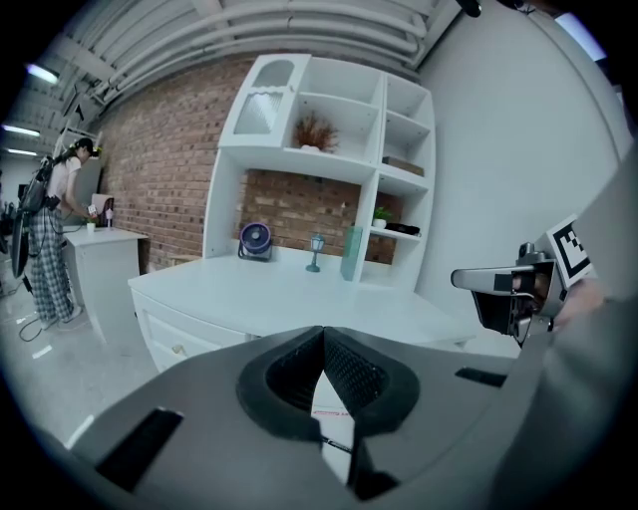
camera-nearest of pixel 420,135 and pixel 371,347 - Pixel 371,347
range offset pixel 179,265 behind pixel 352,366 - 38.4 centimetres
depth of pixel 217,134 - 75.9 centimetres
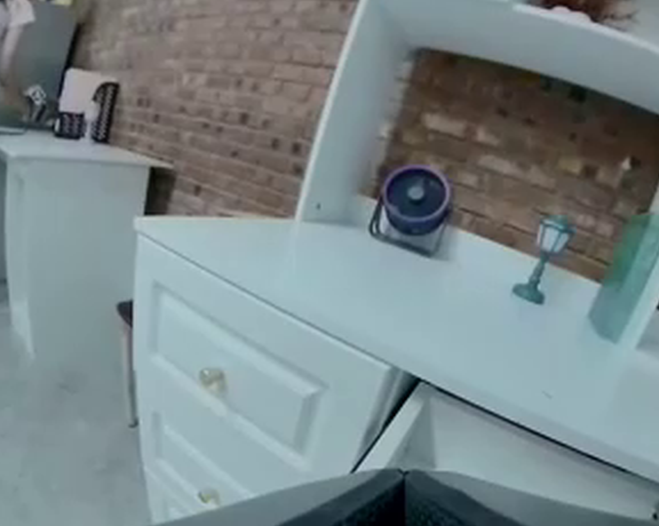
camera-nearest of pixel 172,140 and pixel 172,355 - Pixel 172,355
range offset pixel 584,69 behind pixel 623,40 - 15.6 centimetres
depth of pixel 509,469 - 27.2 centimetres
